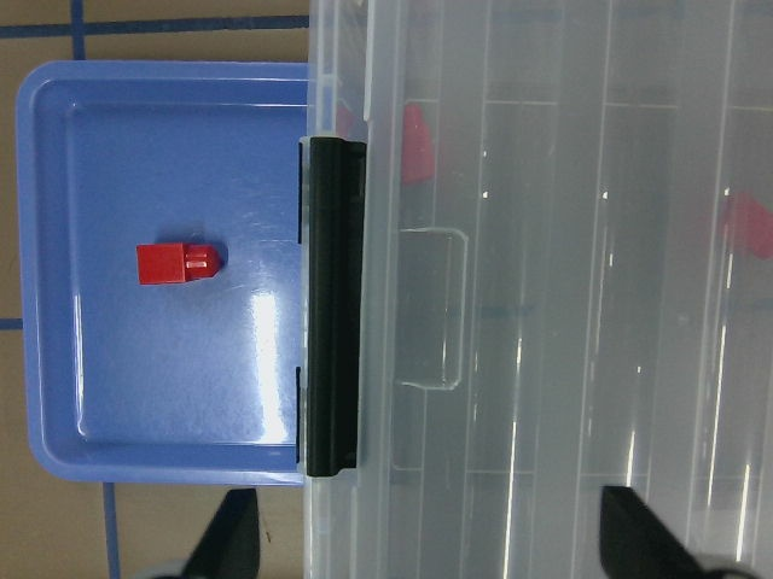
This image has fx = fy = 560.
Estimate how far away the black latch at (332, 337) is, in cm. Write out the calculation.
Actual span ≈ 17.8 cm
Endpoints: (328, 476), (338, 138)
Span in pixels = √((338 - 328)² + (476 - 138)²) = 338 px
Depth = focal length × actual span / span in pixels = 560 × 17.8 / 338 = 29.5 cm
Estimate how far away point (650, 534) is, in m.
0.119
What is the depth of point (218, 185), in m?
0.460
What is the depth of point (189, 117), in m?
0.455
